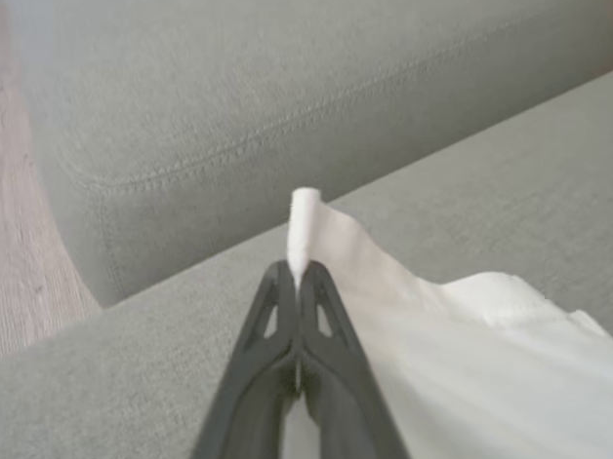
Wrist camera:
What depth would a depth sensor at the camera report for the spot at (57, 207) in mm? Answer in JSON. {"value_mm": 378}
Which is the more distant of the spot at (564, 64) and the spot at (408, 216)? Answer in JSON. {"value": "spot at (564, 64)"}
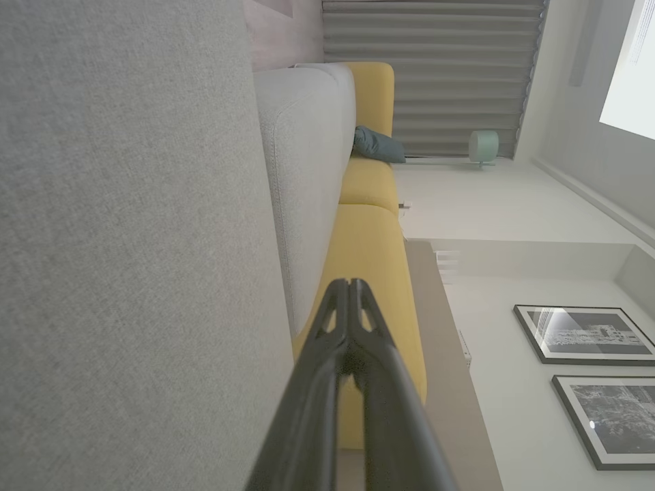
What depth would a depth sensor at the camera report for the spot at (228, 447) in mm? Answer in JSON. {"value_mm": 285}
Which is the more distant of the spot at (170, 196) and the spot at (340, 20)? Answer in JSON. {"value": "spot at (340, 20)"}
